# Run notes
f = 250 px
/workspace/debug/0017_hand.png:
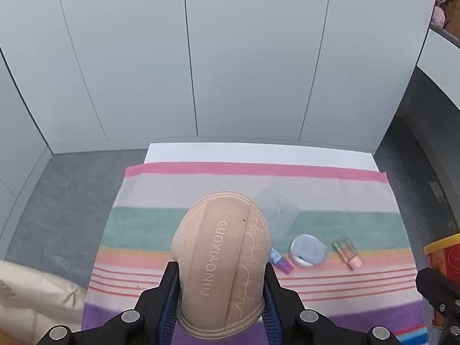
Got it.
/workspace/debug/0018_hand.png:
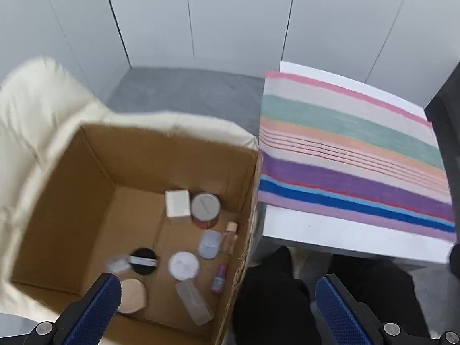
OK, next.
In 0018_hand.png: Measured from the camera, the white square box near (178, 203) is 460 mm away.
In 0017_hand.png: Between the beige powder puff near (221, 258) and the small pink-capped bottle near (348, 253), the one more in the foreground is the beige powder puff.
